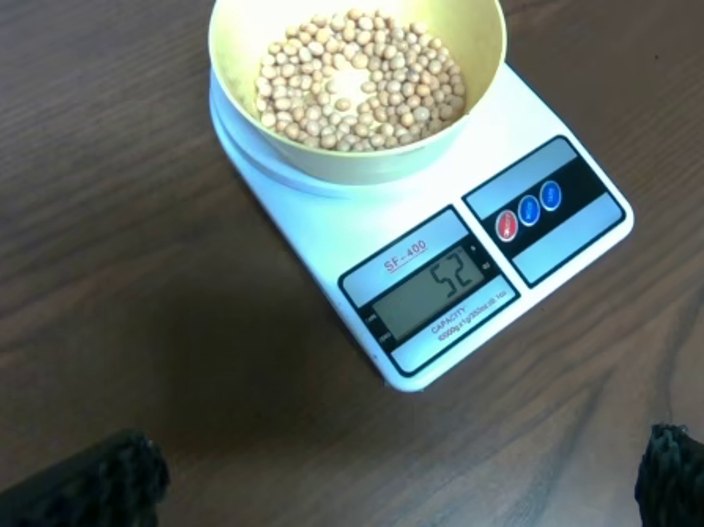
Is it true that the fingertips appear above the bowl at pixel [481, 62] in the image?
no
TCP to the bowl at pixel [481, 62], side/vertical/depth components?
right 3.4 cm, up 6.1 cm, forward 17.4 cm
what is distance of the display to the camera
23.9 cm
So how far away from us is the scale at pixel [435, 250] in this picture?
24.2 cm
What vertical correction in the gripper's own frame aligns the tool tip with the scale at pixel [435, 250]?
down 2.0 cm
